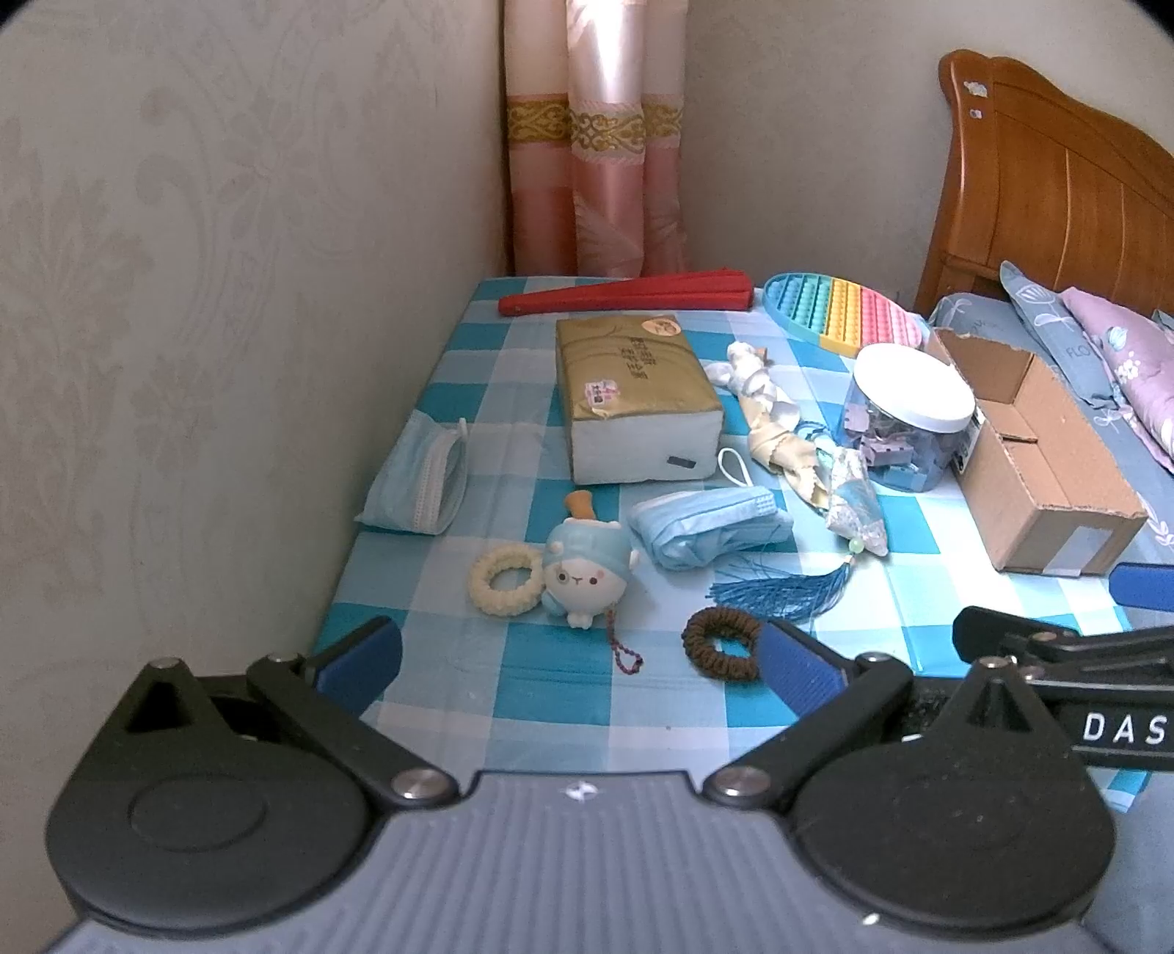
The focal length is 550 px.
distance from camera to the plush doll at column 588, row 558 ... 25.6 centimeters
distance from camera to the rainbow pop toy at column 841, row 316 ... 53.1 centimeters
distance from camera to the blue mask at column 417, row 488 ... 31.4 centimeters
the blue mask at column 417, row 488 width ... 5.4 centimeters
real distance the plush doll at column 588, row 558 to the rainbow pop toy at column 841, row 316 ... 45.2 centimeters
